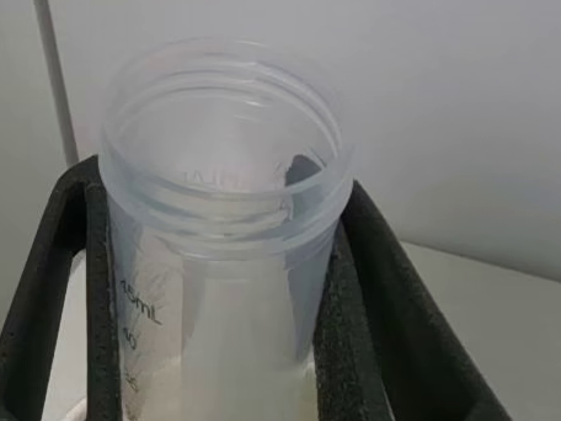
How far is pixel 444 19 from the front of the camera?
10.16 inches

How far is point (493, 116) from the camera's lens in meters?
0.276

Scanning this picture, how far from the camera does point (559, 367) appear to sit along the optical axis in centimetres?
29.1

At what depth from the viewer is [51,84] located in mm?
338

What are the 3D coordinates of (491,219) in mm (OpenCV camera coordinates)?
(74, 3, 306)

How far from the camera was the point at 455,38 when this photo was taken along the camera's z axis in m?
0.261

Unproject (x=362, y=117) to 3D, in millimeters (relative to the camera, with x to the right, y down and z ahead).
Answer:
(27, -33, 292)

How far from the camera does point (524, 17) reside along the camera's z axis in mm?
250

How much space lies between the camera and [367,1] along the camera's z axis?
0.261 m

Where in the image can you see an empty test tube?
[223, 175]

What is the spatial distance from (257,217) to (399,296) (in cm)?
2.0

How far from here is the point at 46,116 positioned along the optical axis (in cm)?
35.3
